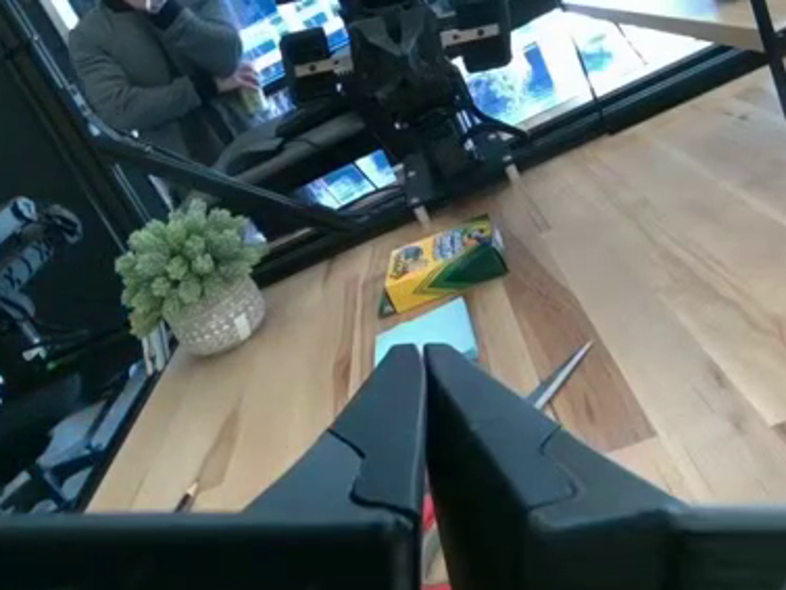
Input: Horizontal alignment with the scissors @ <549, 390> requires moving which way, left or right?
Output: Right
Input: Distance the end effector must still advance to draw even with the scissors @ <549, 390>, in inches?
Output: 9.6 inches
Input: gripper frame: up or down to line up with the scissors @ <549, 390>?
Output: Down
